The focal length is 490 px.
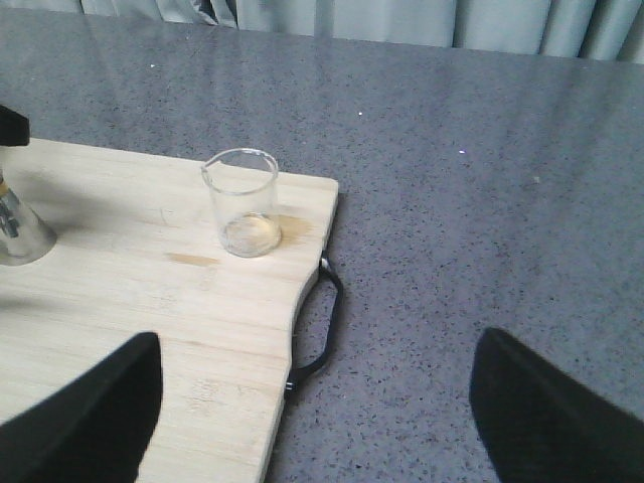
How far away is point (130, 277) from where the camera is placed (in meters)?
0.33

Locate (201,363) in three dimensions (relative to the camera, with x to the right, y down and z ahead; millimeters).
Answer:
(-71, 77, 284)

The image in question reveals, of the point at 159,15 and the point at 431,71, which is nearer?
the point at 431,71

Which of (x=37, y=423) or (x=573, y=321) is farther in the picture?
(x=573, y=321)

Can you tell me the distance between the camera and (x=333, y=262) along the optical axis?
0.37 m

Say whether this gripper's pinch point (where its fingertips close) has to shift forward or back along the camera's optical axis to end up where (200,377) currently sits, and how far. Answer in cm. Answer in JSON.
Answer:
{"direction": "forward", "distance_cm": 16.1}

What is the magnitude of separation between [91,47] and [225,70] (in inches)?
7.34

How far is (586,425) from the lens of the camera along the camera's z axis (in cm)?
7.5

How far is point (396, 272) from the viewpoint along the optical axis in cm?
36.3

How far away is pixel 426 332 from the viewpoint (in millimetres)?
324

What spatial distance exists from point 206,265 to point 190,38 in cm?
43.6

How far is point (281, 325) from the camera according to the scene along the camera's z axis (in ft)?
1.00

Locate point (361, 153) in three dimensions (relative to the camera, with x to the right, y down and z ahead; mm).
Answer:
(35, -74, 475)

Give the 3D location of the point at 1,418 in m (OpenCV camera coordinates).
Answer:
(-0.169, 0.098, 0.259)

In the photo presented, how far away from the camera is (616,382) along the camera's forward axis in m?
0.30

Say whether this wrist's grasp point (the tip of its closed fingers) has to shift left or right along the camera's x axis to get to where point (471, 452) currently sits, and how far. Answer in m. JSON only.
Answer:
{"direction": "right", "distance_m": 0.078}

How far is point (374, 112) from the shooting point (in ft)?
1.75

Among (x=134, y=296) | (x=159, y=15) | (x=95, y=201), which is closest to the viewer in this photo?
(x=134, y=296)

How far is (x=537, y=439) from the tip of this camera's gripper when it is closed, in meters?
0.05

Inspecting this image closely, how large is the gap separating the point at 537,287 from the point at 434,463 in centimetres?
15.5

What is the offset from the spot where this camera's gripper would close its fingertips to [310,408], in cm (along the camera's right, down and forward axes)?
(-1.0, 7.0, 16.7)

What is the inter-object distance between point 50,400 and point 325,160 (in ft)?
1.30

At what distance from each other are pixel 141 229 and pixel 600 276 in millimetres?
339

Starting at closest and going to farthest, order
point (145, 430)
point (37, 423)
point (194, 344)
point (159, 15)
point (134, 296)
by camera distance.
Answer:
point (37, 423), point (145, 430), point (194, 344), point (134, 296), point (159, 15)

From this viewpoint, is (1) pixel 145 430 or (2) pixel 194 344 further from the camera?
(2) pixel 194 344

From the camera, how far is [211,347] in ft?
0.96

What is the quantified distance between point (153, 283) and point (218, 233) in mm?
54
